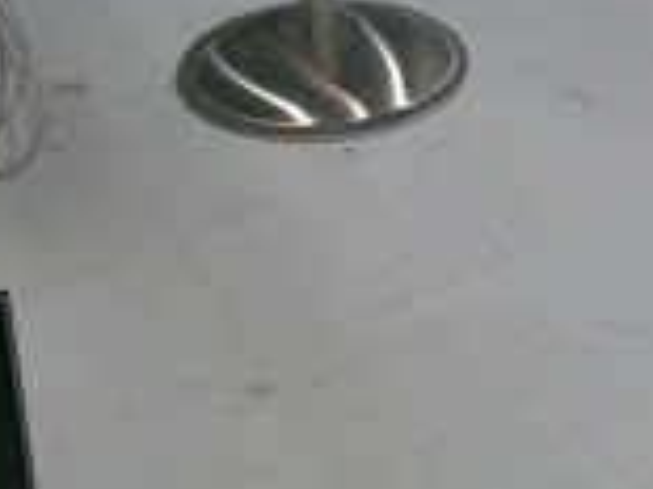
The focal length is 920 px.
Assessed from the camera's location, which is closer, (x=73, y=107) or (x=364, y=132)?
(x=364, y=132)

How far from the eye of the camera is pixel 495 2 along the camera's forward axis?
0.53 meters

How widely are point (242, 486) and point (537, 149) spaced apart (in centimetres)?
21.1

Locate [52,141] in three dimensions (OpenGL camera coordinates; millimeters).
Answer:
(-127, 48, -435)

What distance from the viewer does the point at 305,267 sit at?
0.35 m

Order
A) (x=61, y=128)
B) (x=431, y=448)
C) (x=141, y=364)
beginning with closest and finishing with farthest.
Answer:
1. (x=431, y=448)
2. (x=141, y=364)
3. (x=61, y=128)

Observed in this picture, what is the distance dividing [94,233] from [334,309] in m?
0.11

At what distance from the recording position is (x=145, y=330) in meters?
0.33

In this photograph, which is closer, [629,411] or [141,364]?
[629,411]

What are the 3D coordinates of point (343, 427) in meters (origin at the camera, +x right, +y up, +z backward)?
(0.005, -0.058, -0.286)

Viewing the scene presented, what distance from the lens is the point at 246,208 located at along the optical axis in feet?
1.25

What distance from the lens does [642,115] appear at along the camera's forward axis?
41.9 centimetres

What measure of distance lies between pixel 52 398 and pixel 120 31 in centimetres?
28.4

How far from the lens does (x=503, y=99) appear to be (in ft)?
1.44

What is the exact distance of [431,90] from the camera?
44.0 cm

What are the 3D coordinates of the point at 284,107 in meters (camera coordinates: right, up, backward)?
(-0.019, 0.064, -0.436)

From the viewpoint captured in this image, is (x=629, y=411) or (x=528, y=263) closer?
(x=629, y=411)

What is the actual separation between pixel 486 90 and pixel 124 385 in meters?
0.24

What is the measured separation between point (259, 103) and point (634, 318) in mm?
208

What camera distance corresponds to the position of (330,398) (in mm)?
296

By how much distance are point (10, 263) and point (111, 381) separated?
0.277 ft

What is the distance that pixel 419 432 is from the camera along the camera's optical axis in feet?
0.93

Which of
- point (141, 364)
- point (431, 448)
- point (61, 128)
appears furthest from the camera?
point (61, 128)
